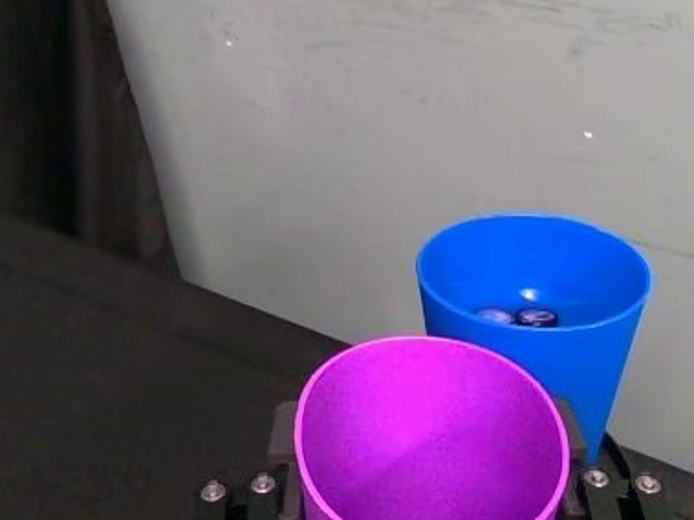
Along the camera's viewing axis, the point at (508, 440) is 0.158m out.
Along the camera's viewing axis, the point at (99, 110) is 0.863m out.
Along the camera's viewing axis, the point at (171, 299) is 0.506m out.
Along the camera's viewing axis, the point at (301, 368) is 0.438m out.
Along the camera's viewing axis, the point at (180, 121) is 0.898m out.
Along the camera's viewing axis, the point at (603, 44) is 0.529m out.
